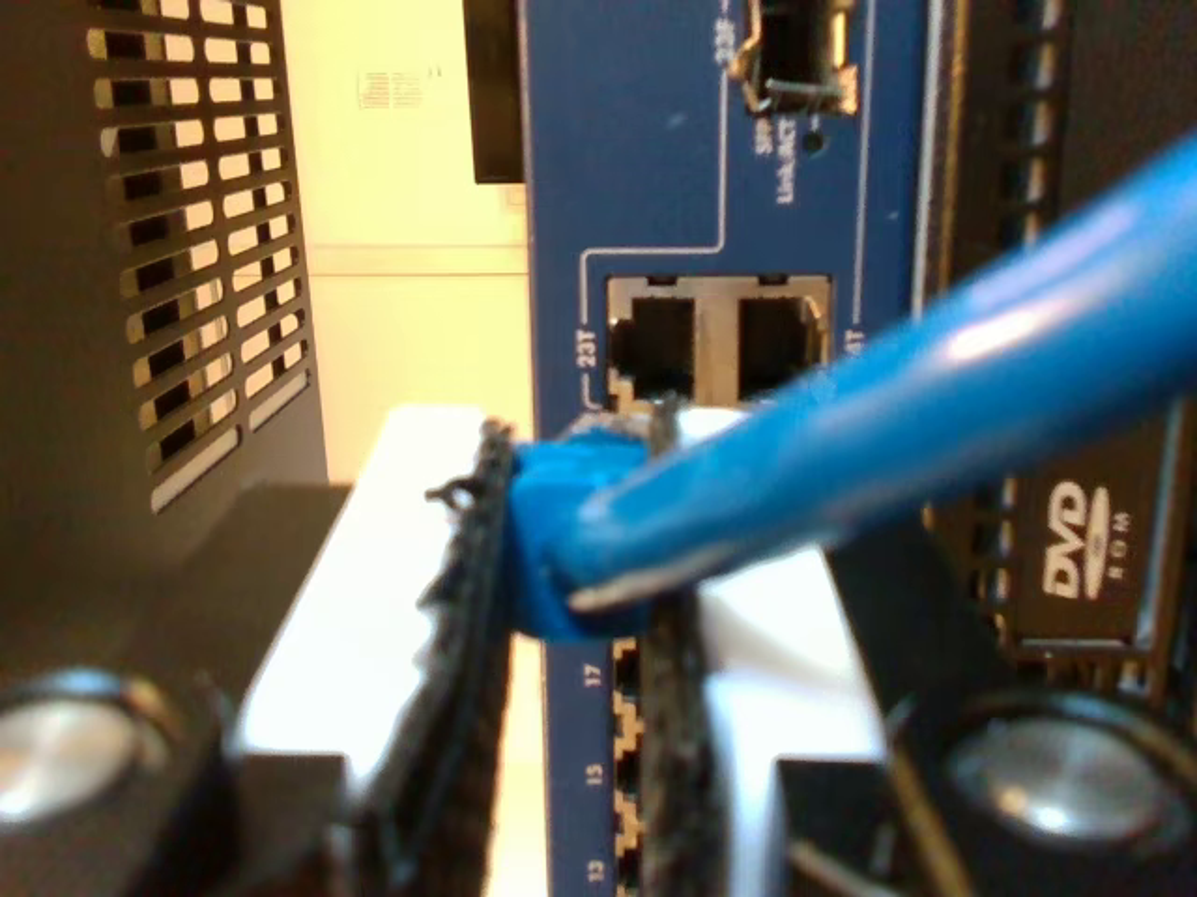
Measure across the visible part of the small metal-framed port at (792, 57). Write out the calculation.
Physical size ≈ 1.2 cm
Endpoints: (734, 57), (848, 57)
Apparent size = 848 − 734 = 114 px
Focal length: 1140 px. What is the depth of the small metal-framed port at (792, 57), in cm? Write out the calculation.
Distance from the camera = focal length × physical size ÷ apparent size = 1140 × 1.2 ÷ 114 = 12.0 cm
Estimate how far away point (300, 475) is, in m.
0.518
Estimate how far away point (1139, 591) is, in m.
0.127
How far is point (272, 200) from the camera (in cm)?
49.5
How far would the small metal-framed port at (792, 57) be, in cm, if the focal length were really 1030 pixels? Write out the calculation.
Distance from the camera = focal length × physical size ÷ apparent size = 1030 × 1.2 ÷ 114 = 10.8 cm
